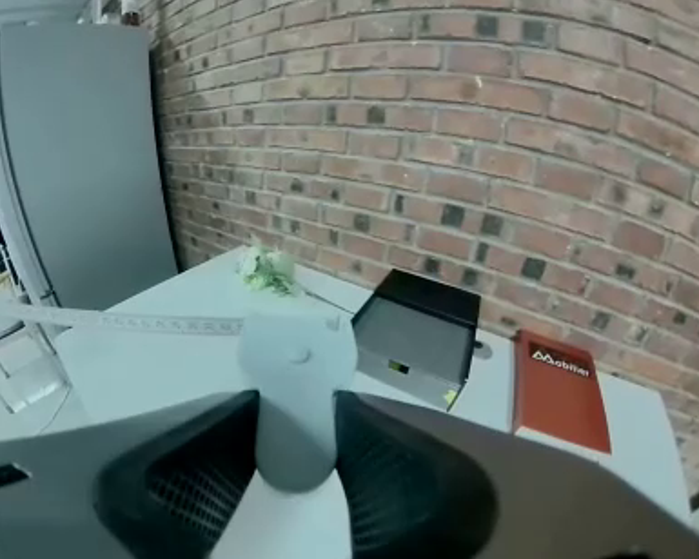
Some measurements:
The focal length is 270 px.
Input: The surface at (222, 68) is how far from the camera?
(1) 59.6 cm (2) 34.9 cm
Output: 1
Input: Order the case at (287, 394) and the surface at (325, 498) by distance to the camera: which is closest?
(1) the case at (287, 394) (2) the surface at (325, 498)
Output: 1
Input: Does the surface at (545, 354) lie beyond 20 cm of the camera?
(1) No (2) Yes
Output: 2
